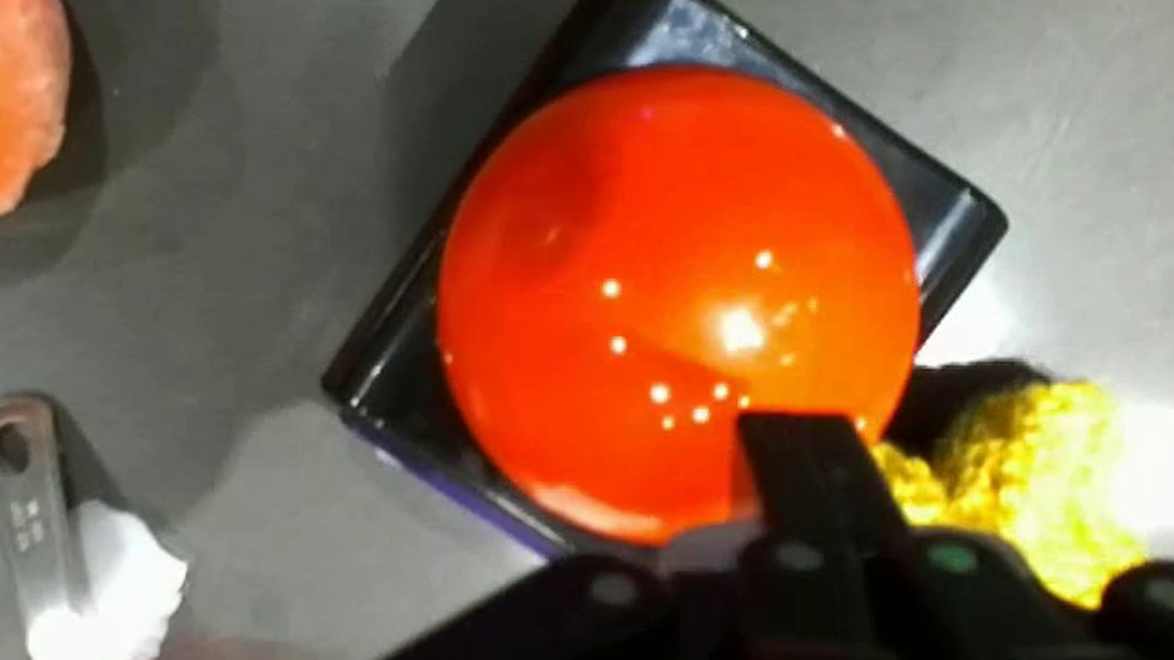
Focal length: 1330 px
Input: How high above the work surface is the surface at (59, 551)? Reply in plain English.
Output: It's 1.8 centimeters up.
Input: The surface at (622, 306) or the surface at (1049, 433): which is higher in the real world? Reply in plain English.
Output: It's the surface at (622, 306).
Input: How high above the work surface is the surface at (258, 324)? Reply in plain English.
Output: It's 0.0 centimeters up.
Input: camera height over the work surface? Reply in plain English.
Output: The camera is at 33.2 centimeters.
